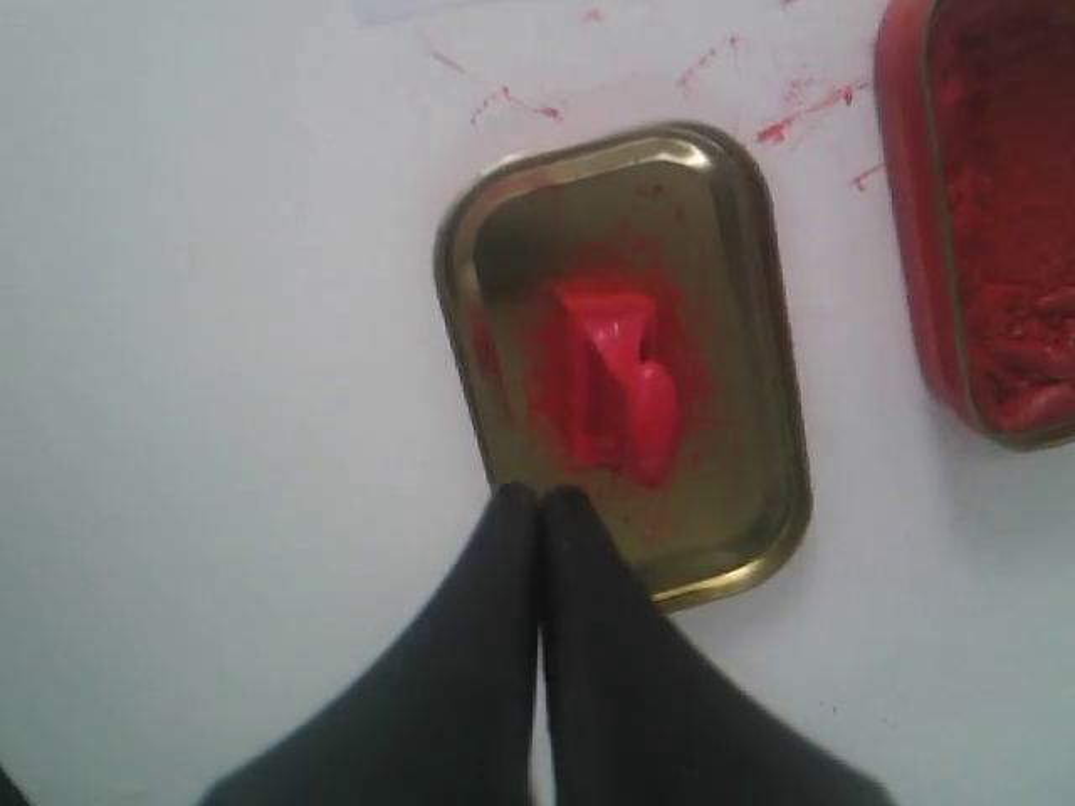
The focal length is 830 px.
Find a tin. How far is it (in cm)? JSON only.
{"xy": [665, 200], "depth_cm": 21.2}
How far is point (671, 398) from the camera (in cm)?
17.3
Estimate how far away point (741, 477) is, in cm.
23.6
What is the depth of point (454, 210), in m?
0.207
